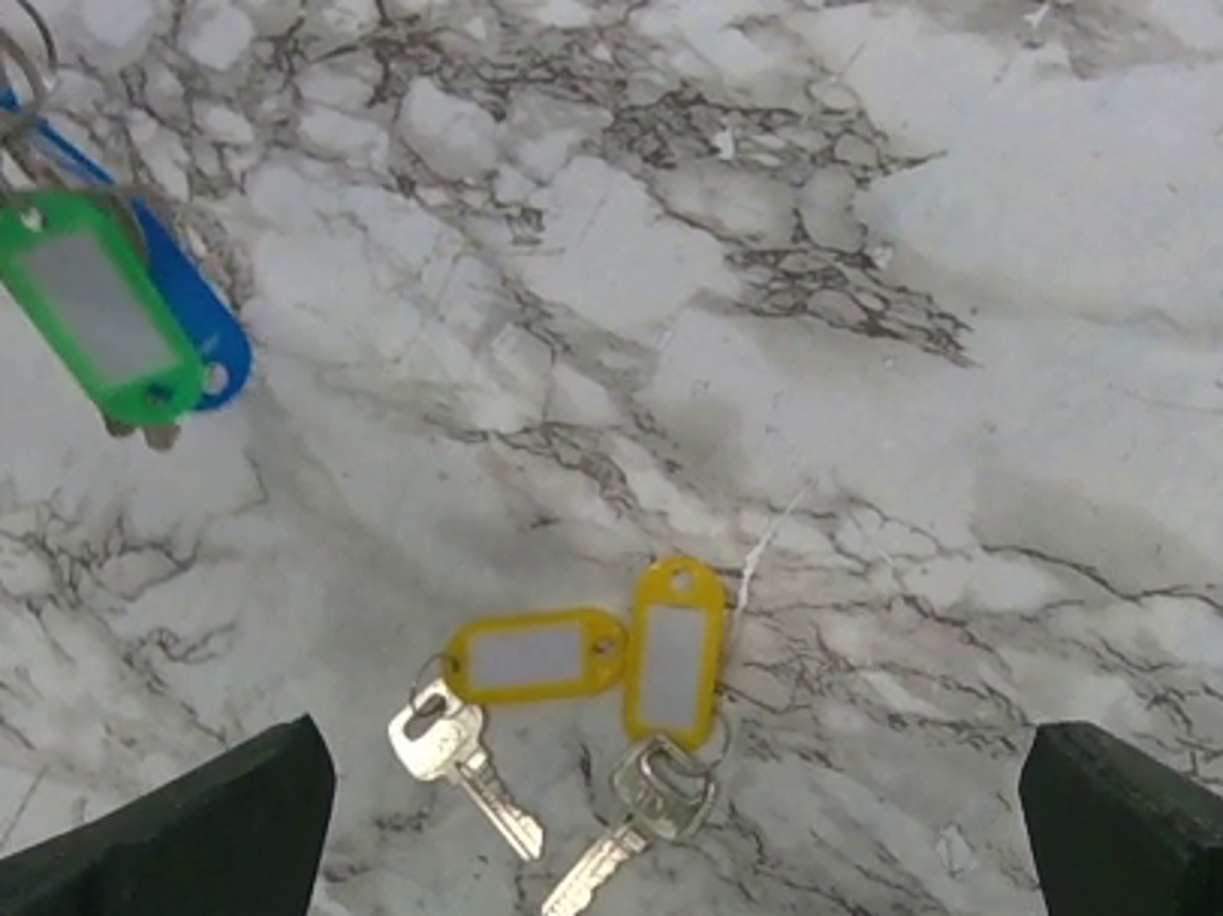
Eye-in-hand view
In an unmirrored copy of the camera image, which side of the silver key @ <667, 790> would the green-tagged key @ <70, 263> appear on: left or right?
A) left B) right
A) left
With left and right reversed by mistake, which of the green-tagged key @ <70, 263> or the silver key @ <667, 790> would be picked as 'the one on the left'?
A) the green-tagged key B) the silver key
B) the silver key
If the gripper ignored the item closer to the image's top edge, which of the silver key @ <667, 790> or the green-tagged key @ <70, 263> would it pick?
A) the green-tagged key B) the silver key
B) the silver key
